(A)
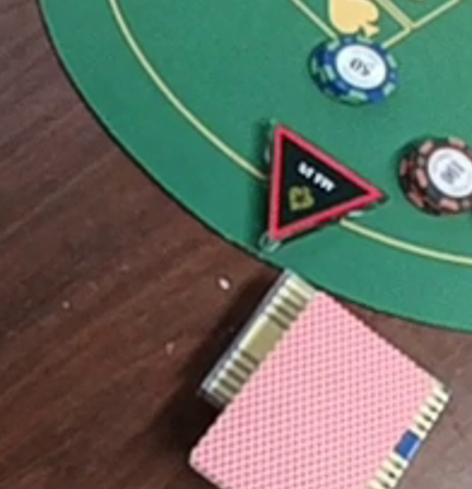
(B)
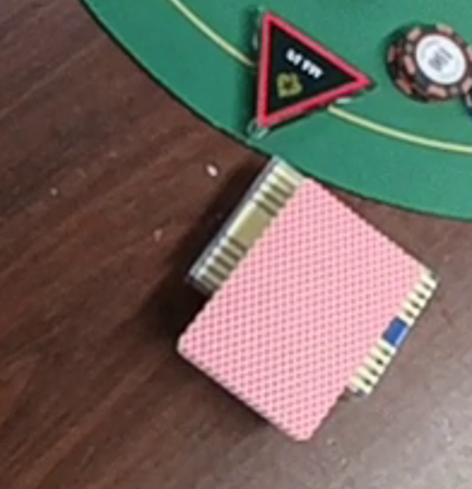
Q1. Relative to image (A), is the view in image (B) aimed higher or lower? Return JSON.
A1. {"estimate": "lower"}

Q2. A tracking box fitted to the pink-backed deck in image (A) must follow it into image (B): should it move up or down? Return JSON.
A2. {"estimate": "up"}

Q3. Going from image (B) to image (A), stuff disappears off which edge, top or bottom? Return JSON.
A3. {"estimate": "bottom"}

